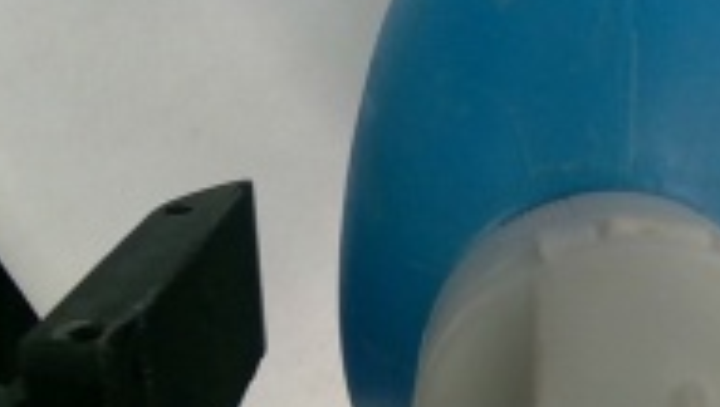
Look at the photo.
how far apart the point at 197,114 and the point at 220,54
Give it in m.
0.020
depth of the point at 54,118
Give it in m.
0.258
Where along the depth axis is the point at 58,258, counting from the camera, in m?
0.271
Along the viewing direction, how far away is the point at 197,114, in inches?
9.9
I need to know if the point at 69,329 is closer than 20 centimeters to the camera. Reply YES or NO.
YES
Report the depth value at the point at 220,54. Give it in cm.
24.6
